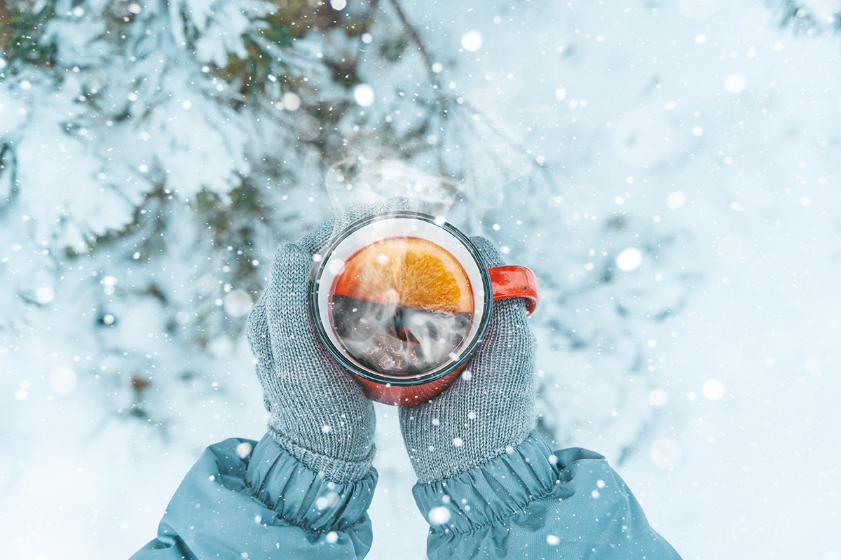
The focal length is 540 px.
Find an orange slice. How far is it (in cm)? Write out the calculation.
Pixel: (406, 276)
Edges: (344, 268), (468, 285)
Size in the image = sqrt((468 - 344)**2 + (285 - 268)**2) = 125 px
Actual size ~ 6.4 cm
Depth = focal length * actual size / size in the image = 540 * 6.4 / 125 = 27.6 cm
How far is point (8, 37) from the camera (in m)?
0.404
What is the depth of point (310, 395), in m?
0.309
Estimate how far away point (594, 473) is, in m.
0.307
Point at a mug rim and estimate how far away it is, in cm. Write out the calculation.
Pixel: (397, 378)
Edges: (315, 323), (489, 281)
Size in the image = sqrt((489 - 315)**2 + (323 - 281)**2) = 179 px
Actual size ~ 8.6 cm
Depth = focal length * actual size / size in the image = 540 * 8.6 / 179 = 25.9 cm
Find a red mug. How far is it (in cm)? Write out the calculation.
Pixel: (408, 304)
Edges: (315, 325), (532, 272)
Size in the image = sqrt((532 - 315)**2 + (325 - 272)**2) = 223 px
Actual size ~ 11.2 cm
Depth = focal length * actual size / size in the image = 540 * 11.2 / 223 = 27.1 cm
